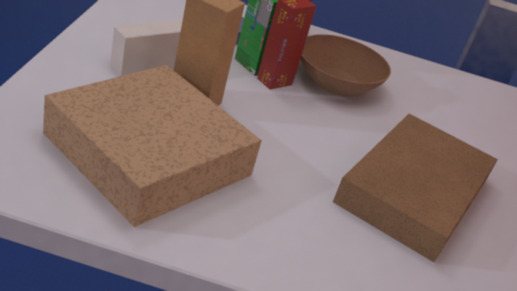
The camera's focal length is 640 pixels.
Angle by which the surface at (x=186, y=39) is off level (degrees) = 90
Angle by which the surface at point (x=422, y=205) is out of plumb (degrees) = 90
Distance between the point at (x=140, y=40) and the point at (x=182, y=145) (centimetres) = 19.3
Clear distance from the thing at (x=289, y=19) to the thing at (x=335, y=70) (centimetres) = 0.7
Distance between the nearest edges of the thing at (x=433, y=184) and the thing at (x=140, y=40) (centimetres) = 24.7
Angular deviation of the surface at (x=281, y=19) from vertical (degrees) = 0
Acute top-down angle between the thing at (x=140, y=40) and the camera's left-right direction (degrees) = 36
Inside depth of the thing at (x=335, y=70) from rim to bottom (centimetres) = 3.4
